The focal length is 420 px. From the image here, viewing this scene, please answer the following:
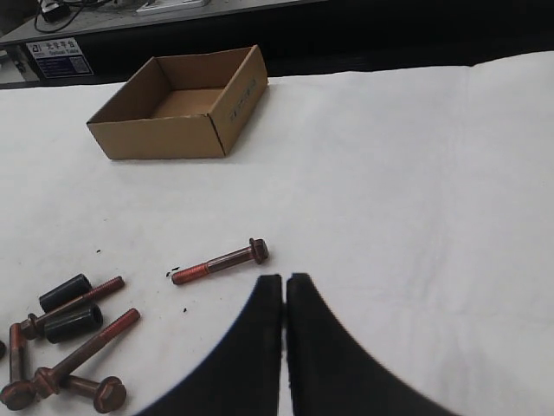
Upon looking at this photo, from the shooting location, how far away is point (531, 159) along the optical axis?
0.34 metres

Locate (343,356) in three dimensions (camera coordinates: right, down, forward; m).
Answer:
(0.012, 0.032, 0.082)

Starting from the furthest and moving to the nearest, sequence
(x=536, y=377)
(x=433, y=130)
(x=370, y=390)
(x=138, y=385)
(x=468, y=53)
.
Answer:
(x=468, y=53) → (x=433, y=130) → (x=138, y=385) → (x=536, y=377) → (x=370, y=390)

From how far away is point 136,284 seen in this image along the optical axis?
0.33 meters

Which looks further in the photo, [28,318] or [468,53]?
[468,53]

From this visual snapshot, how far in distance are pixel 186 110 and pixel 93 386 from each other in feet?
1.12

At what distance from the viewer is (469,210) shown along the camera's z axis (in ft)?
1.02

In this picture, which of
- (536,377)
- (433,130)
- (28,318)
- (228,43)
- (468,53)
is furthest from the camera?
(228,43)

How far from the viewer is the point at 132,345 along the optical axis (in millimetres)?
288

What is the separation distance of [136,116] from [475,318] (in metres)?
0.42

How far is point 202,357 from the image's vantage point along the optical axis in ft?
0.88

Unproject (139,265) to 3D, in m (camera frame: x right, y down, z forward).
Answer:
(-0.116, 0.063, 0.344)

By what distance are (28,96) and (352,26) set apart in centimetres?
52.7

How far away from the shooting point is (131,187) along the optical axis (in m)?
0.43

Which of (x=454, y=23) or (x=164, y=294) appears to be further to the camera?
(x=454, y=23)

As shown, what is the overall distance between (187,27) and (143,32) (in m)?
0.08

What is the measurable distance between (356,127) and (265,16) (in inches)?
10.94

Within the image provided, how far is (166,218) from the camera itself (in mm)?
381

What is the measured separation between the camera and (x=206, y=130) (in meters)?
0.41

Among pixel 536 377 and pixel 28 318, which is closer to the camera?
pixel 536 377

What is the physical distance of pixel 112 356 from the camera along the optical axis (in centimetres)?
28.5

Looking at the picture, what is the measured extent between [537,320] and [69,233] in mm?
379

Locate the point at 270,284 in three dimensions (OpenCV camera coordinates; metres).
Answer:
(-0.003, 0.027, 0.117)
